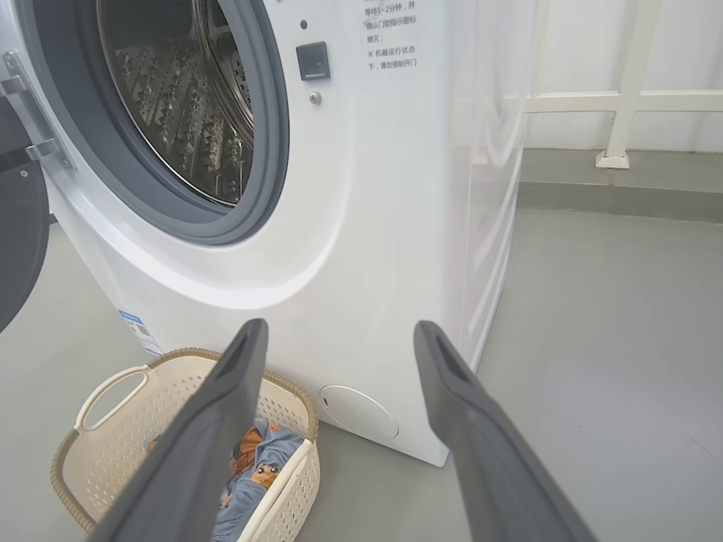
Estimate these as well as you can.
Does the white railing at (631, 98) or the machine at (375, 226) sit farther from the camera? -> The white railing
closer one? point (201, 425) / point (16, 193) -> Point (201, 425)
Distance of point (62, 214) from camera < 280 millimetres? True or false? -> False
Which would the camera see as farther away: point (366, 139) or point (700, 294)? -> Point (700, 294)
